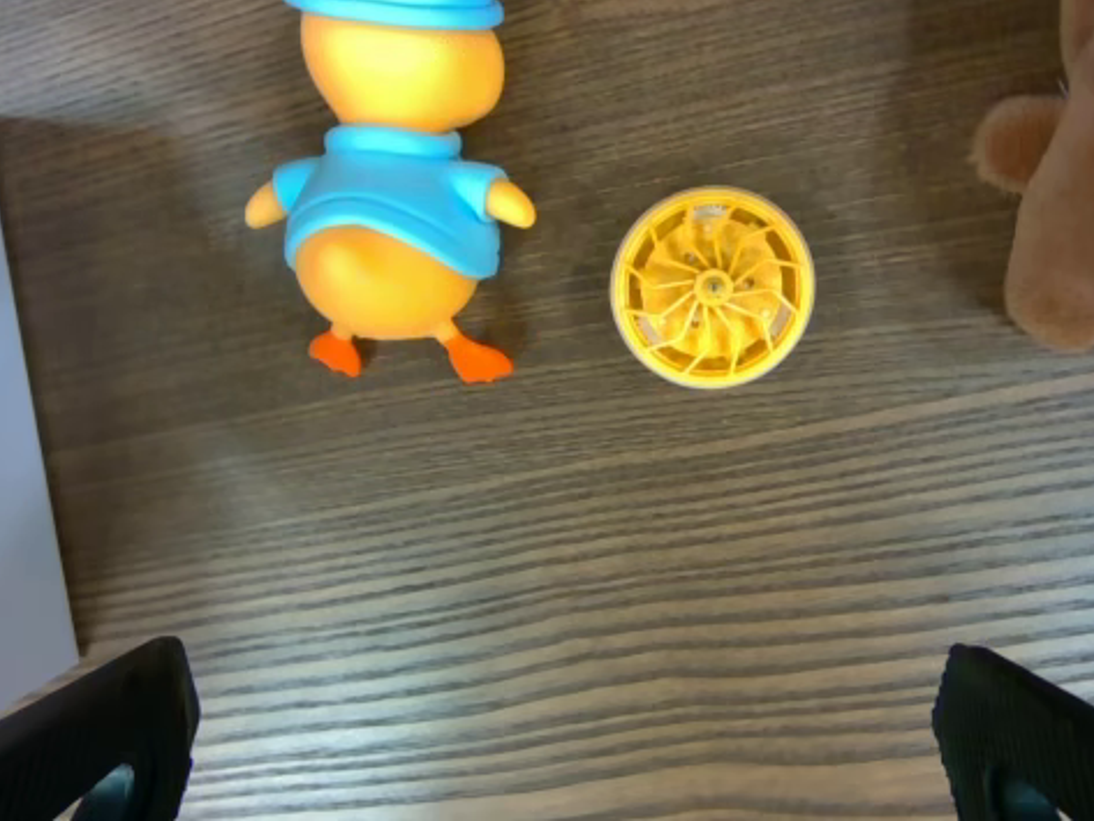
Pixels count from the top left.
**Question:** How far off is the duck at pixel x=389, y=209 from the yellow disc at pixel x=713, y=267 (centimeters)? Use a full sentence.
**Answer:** A straight line from the yellow disc at pixel x=713, y=267 to the duck at pixel x=389, y=209 would be 8 cm long.

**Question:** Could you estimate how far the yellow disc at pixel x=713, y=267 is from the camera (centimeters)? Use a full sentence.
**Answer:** Seen from the camera, the yellow disc at pixel x=713, y=267 lies at a depth of 19 cm.

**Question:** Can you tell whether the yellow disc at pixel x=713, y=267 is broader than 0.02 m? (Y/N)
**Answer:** Y

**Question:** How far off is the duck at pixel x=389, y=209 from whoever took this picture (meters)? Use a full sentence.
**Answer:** The camera is separated from the duck at pixel x=389, y=209 by 0.18 m.

